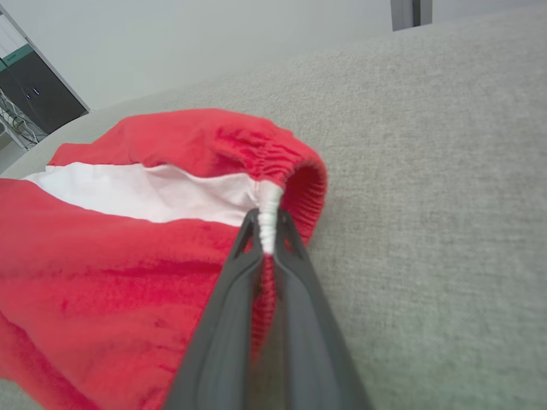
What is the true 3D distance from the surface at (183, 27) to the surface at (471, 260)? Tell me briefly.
It comes to 71.5 centimeters.
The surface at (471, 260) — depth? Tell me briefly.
Approximately 8.9 centimeters.
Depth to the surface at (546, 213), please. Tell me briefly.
Roughly 9.0 centimeters.
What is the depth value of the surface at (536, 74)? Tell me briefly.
I'd estimate 13.5 centimeters.
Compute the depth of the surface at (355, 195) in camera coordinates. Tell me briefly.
That's 12.3 centimeters.
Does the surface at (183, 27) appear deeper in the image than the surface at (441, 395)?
Yes
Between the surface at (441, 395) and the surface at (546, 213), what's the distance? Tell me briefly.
Close to 6.9 centimeters.
